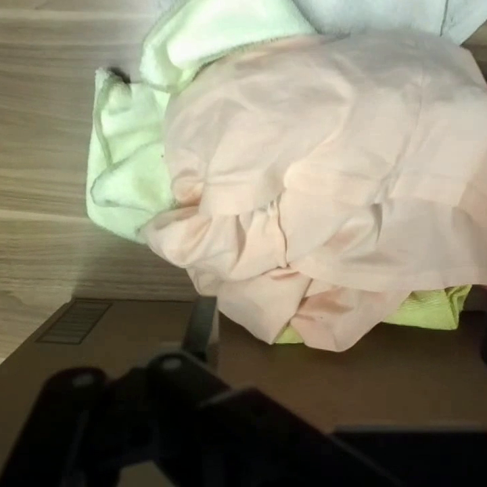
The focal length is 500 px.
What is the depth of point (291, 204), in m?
0.325
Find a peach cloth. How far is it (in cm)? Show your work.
Pixel: (366, 188)
Endpoints: (301, 38), (382, 318)
Span in pixels = sqrt((382 - 301)^2 + (318 - 38)^2) = 291 px
Actual span: about 20.1 cm
Distance = focal length * actual span / span in pixels = 500 * 20.1 / 291 = 34.5 cm
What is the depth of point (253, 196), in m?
0.307
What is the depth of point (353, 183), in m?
0.316
